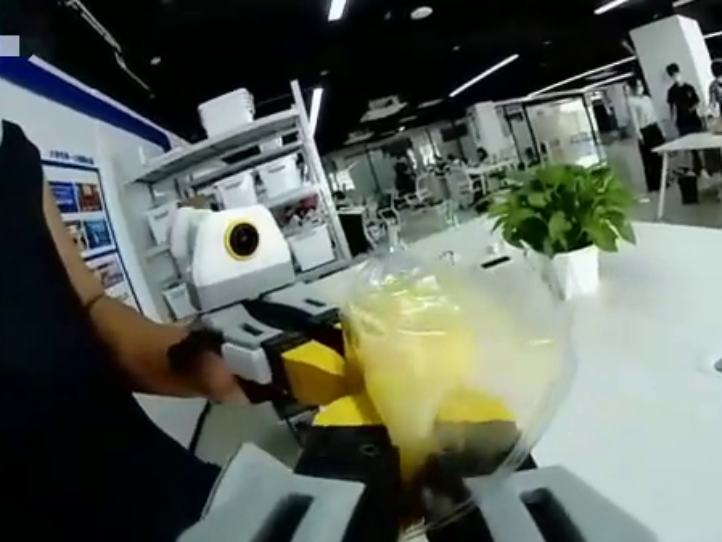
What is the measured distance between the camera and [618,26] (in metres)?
2.797

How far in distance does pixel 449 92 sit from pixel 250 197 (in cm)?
415.2

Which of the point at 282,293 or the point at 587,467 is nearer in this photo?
the point at 282,293

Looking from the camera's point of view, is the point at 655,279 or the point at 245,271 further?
the point at 655,279

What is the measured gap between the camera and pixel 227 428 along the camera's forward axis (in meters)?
1.907

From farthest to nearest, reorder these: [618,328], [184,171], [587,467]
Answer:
[184,171], [618,328], [587,467]

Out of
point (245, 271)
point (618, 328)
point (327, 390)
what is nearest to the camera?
point (327, 390)

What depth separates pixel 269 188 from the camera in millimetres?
2233

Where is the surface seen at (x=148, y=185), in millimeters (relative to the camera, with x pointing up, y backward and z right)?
(674, -2468, -1877)

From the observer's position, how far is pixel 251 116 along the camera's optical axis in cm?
232.9

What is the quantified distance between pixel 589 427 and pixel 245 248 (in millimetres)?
486

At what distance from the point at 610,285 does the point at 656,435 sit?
1.588ft

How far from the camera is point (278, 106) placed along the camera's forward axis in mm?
4002

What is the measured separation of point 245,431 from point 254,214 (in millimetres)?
1988

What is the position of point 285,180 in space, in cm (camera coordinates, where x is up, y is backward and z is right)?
(60.5, -224.0, -53.2)

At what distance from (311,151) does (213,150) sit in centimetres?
81.5

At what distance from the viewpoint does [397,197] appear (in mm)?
5215

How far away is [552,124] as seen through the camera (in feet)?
14.499

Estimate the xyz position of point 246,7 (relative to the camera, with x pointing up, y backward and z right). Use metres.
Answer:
(1.956, -1.914, -0.981)

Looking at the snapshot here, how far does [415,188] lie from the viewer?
5.195m

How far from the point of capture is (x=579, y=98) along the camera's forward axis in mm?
4116

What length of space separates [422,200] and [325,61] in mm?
2694

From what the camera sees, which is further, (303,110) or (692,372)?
(303,110)
